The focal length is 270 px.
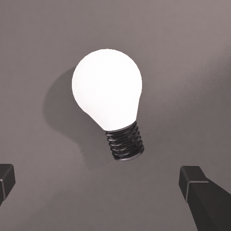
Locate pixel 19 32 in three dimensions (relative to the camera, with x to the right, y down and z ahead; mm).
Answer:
(-75, -65, 207)

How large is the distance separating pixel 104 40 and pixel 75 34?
0.91 inches

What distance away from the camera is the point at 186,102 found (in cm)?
22.3

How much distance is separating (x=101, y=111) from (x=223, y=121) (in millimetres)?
113

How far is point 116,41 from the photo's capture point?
20.9 centimetres

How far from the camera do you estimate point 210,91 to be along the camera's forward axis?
8.69 inches

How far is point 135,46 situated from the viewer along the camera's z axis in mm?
211

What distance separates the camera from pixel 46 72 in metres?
0.216

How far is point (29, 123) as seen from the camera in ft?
0.750

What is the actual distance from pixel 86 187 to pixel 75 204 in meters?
0.022

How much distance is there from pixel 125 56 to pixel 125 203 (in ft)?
0.464

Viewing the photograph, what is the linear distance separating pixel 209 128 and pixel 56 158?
136 millimetres

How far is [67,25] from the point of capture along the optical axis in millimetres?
206

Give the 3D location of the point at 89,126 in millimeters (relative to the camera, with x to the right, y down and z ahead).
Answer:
(-22, 9, 229)

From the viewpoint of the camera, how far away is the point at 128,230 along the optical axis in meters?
0.259

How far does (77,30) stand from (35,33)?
0.110ft

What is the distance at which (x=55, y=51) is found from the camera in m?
0.211

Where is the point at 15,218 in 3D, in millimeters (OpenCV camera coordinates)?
(-97, 100, 256)
